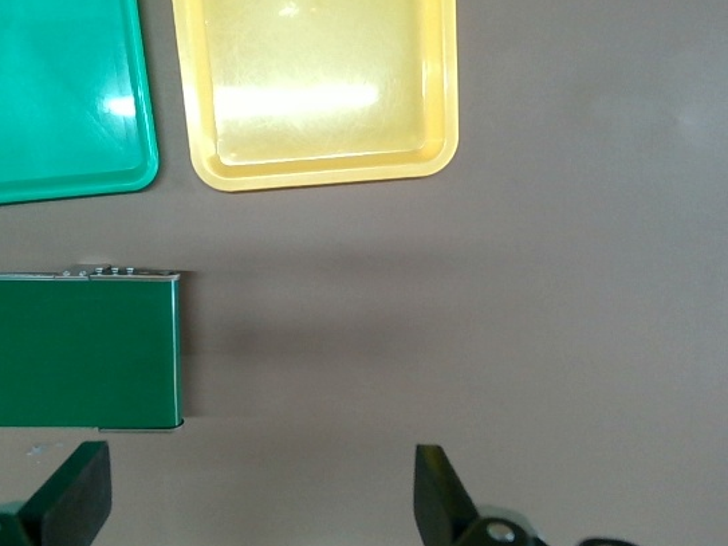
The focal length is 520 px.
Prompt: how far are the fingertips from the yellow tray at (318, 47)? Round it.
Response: About 18 inches straight-line.

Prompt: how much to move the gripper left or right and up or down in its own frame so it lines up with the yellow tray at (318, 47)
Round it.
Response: It's 1 inch right and 9 inches up in the gripper's frame.

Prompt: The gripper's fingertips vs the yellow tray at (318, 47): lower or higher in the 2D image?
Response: In the 2D image, the gripper's fingertips appear lower than the yellow tray at (318, 47).

